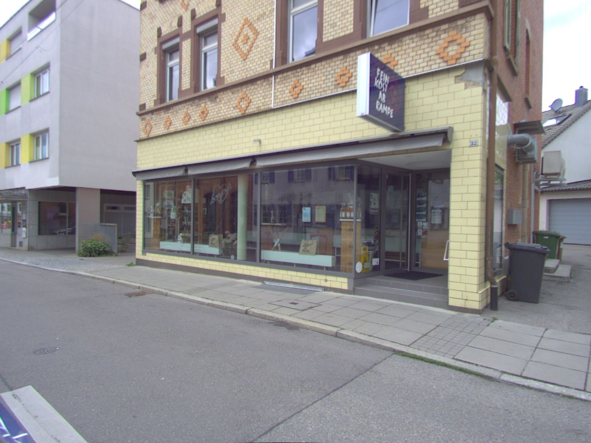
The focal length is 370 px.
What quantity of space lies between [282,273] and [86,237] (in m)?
13.4

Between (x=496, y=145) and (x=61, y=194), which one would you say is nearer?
(x=496, y=145)

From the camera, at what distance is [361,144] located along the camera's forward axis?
6.84 m

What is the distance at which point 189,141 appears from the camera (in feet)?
33.6

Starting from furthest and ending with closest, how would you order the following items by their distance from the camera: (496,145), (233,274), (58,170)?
(58,170) > (233,274) > (496,145)

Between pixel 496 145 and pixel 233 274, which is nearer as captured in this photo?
pixel 496 145

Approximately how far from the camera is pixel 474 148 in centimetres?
589

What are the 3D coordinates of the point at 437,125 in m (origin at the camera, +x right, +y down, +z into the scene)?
(2.35, -1.55, 6.18)

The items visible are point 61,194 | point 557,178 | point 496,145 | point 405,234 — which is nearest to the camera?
point 496,145

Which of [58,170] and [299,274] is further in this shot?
[58,170]

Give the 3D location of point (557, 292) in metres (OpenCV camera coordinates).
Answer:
(5.25, 1.38, 7.58)

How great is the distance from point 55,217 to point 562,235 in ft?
74.7

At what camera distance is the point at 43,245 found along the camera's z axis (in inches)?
756

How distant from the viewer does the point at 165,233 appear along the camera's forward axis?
11950mm

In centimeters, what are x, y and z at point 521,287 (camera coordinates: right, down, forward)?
(409, 116, 684)

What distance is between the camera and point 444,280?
26.9 feet

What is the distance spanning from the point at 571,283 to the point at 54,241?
73.2ft

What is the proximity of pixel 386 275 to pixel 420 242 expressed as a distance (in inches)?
62.6

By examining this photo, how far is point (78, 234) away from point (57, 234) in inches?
42.7

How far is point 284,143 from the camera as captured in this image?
8.17m

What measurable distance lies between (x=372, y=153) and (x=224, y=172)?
4069 millimetres

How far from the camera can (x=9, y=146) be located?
20603mm

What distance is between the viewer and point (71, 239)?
20.4 m
